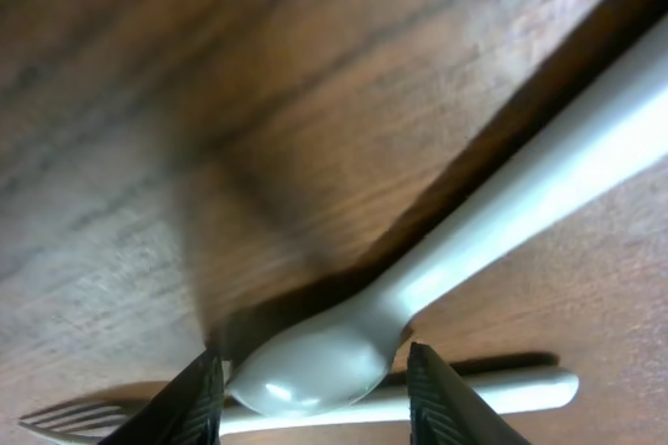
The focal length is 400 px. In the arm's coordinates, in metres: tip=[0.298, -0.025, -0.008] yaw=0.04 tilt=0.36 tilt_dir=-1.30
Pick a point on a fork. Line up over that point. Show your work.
Fork: at (522, 389)
Where the gripper would land: (304, 368)
Error right in the picture ~ 0.059 m
Error up in the picture ~ -0.017 m
Picture right, in the arm's axes = (cos(yaw), sin(yaw)) = (cos(0.04), sin(0.04)) = (0.999, 0.040)
Picture up, in the arm's axes = (-sin(yaw), cos(yaw)) = (-0.040, 0.999)
Move = error right * picture right + error up * picture up = 0.059 * (0.999, 0.040) + (-0.017) * (-0.040, 0.999) = (0.060, -0.015) m
Target = tip + move = (0.298, -0.025) + (0.060, -0.015) = (0.358, -0.040) m
Length of the move = sqrt(0.060**2 + (-0.015)**2) = 0.062 m
Lined up before moving (within 0.02 m)? 0.062 >= 0.02, so no
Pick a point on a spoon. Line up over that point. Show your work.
Spoon: at (635, 118)
Where the gripper would land: (304, 368)
Error right in the picture ~ 0.040 m
Error up in the picture ~ 0.066 m
Picture right, in the arm's axes = (cos(yaw), sin(yaw)) = (cos(0.04), sin(0.04)) = (0.999, 0.040)
Picture up, in the arm's axes = (-sin(yaw), cos(yaw)) = (-0.040, 0.999)
Move = error right * picture right + error up * picture up = 0.040 * (0.999, 0.040) + 0.066 * (-0.040, 0.999) = (0.037, 0.068) m
Target = tip + move = (0.298, -0.025) + (0.037, 0.068) = (0.335, 0.043) m
Length of the move = sqrt(0.037**2 + 0.068**2) = 0.077 m
Lined up before moving (within 0.02 m)? 0.077 >= 0.02, so no
